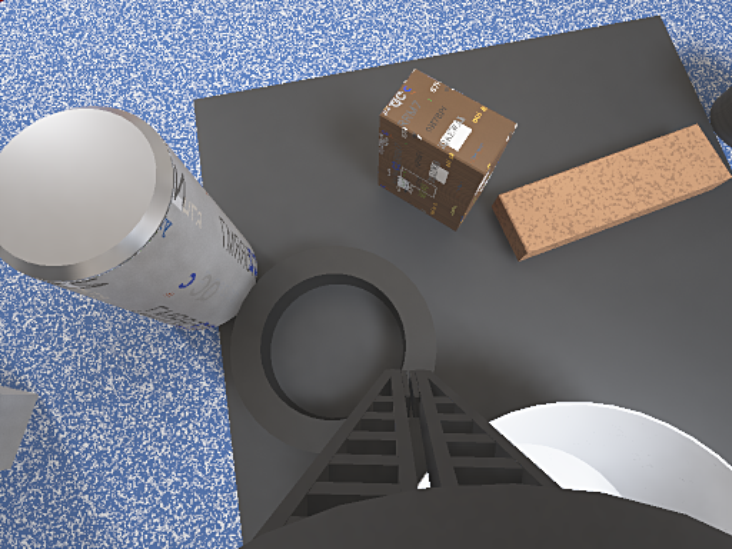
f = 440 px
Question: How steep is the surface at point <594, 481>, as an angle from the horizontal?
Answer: approximately 1°

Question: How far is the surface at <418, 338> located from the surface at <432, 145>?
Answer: approximately 9.7 centimetres

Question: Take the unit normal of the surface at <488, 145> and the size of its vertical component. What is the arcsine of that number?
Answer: approximately 90°

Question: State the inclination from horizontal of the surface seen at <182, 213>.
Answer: approximately 90°

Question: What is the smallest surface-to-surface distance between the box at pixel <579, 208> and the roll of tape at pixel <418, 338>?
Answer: approximately 6.5 centimetres

